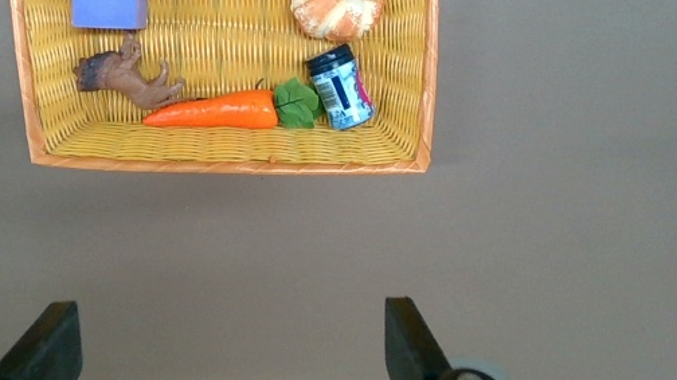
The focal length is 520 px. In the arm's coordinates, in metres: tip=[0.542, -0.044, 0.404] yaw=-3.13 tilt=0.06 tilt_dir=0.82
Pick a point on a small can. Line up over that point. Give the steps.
Small can: at (333, 69)
Where the gripper would land: (270, 119)
Gap right in the image ≈ 0.063 m
Gap up in the image ≈ 0.050 m
Image right, in the arm's axes = (cos(yaw), sin(yaw)) = (cos(-3.13), sin(-3.13)) = (-1.000, -0.012)
Image up, in the arm's axes = (-sin(yaw), cos(yaw)) = (0.012, -1.000)
Move = gap right · image right + gap up · image up = 0.063 · (-1.000, -0.012) + 0.050 · (0.012, -1.000) = (-0.062, -0.051) m
New position = tip + move = (0.542, -0.044) + (-0.062, -0.051) = (0.480, -0.095) m
Length of the move = √((-0.062)² + (-0.051)²) = 0.080 m
Already lined up (within 0.02 m)? 0.080 ≥ 0.02, so no
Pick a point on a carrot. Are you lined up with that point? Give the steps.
Carrot: at (249, 109)
Where the gripper would land: (270, 119)
Gap right in the image ≈ -0.021 m
Gap up in the image ≈ 0.010 m
Image right, in the arm's axes = (cos(yaw), sin(yaw)) = (cos(-3.13), sin(-3.13)) = (-1.000, -0.012)
Image up, in the arm's axes = (-sin(yaw), cos(yaw)) = (0.012, -1.000)
Move = gap right · image right + gap up · image up = -0.021 · (-1.000, -0.012) + 0.010 · (0.012, -1.000) = (0.021, -0.010) m
New position = tip + move = (0.542, -0.044) + (0.021, -0.010) = (0.563, -0.054) m
Length of the move = √(0.021² + (-0.010)²) = 0.023 m
Lined up (within 0.02 m)? 0.023 ≥ 0.02, so no
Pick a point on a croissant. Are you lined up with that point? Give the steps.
Croissant: at (329, 11)
Where the gripper would land: (270, 119)
Gap right in the image ≈ 0.059 m
Gap up in the image ≈ 0.105 m
Image right, in the arm's axes = (cos(yaw), sin(yaw)) = (cos(-3.13), sin(-3.13)) = (-1.000, -0.012)
Image up, in the arm's axes = (-sin(yaw), cos(yaw)) = (0.012, -1.000)
Move = gap right · image right + gap up · image up = 0.059 · (-1.000, -0.012) + 0.105 · (0.012, -1.000) = (-0.058, -0.106) m
New position = tip + move = (0.542, -0.044) + (-0.058, -0.106) = (0.484, -0.150) m
Length of the move = √((-0.058)² + (-0.106)²) = 0.121 m
Lined up (within 0.02 m)? 0.121 ≥ 0.02, so no
